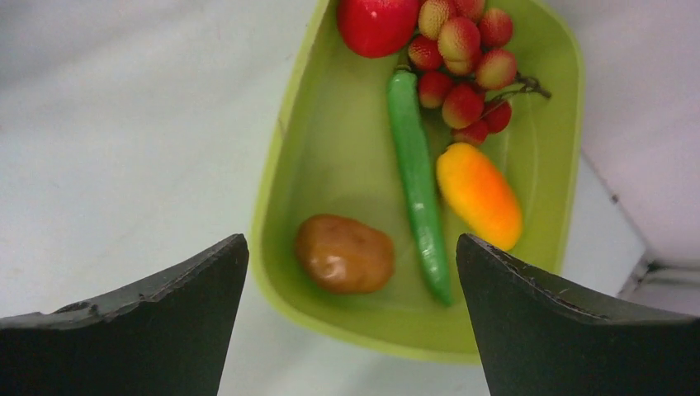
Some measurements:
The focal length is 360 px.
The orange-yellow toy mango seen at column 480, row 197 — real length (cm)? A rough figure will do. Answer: 11 cm
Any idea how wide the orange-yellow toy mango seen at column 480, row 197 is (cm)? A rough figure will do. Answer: 6 cm
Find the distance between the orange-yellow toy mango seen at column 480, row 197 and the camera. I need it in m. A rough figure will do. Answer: 0.34 m
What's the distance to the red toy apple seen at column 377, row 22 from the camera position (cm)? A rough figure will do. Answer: 31 cm
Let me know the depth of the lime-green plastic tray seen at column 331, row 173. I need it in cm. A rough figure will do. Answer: 34 cm
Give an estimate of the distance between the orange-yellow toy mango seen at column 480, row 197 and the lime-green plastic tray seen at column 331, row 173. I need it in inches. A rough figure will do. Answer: 6 in
